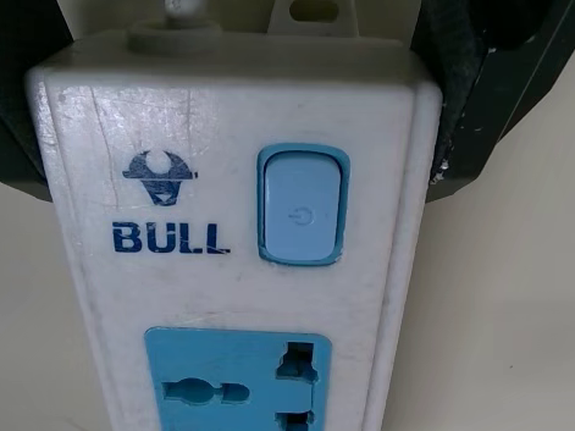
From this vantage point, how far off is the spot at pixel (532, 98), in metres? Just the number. 0.06
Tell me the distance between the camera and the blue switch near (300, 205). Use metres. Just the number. 0.07
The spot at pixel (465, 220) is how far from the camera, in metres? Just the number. 0.11
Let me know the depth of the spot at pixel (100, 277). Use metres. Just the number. 0.08
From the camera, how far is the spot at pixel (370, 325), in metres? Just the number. 0.08
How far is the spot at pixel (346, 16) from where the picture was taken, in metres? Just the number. 0.08
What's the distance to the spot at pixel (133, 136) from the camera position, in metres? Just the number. 0.07
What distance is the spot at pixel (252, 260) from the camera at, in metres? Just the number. 0.08
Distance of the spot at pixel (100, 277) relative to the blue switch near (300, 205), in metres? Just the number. 0.04
